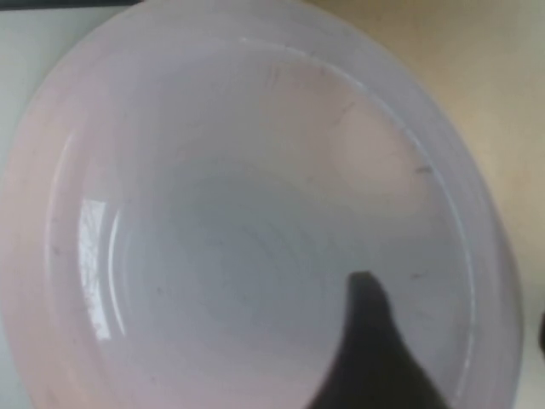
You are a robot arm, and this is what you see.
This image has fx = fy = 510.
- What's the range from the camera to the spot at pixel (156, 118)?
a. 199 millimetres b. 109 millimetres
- a
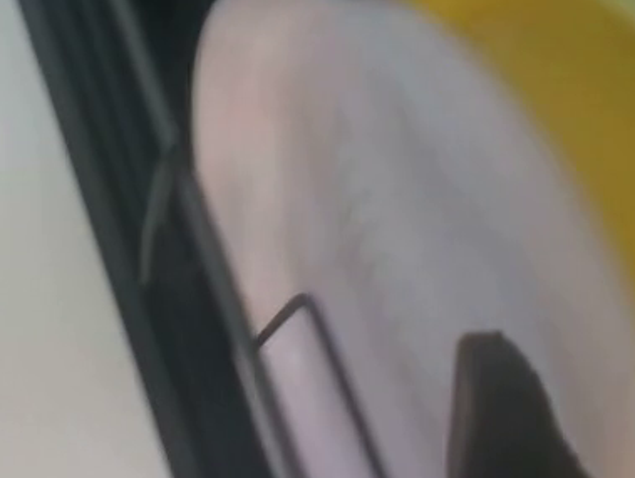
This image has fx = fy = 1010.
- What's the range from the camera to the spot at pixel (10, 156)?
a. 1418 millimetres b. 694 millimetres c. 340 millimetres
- c
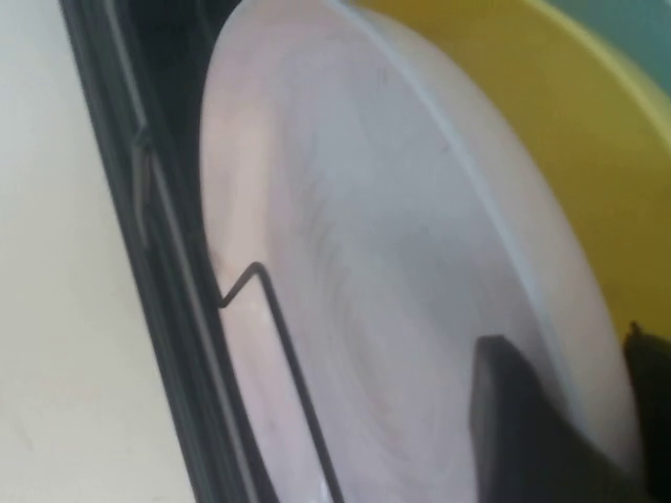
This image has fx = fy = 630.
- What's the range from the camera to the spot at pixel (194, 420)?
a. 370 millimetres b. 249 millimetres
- b
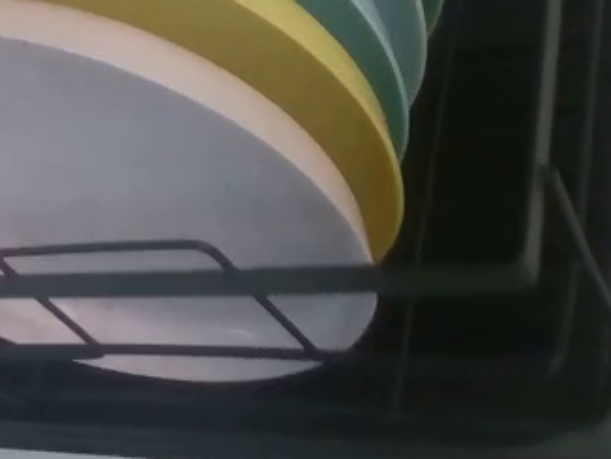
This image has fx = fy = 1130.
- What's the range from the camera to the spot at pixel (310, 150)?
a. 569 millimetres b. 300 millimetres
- b
